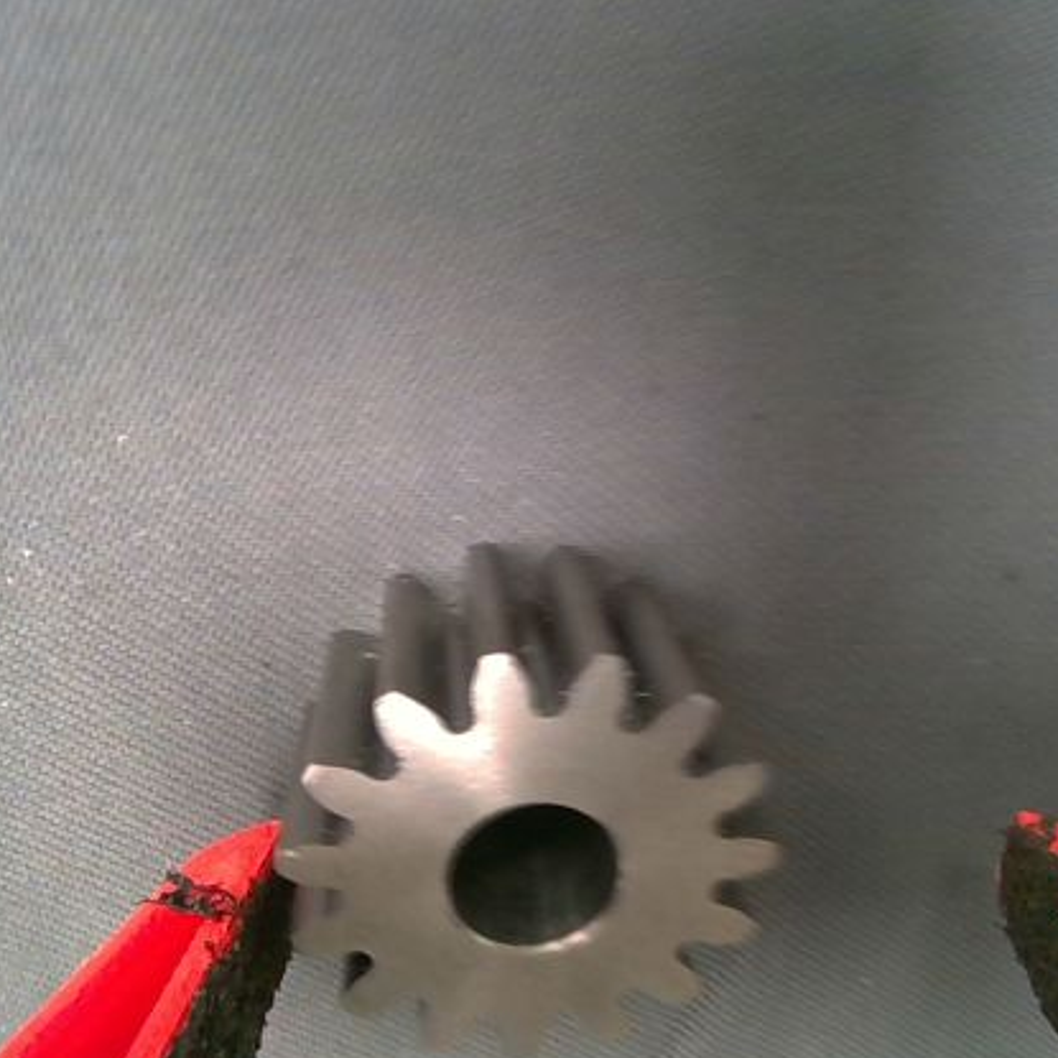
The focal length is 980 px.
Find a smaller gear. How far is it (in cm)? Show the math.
Location: (521, 847)
Edge pixels: (300, 944), (699, 688)
Size in pixels = √((699 - 300)² + (944 - 688)²) = 474 px
Real size ≈ 3.9 cm
Depth = focal length · real size / size in pixels = 980 · 3.9 / 474 = 8.1 cm
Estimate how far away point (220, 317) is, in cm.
8.5
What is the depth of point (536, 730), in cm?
7.7
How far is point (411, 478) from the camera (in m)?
0.093
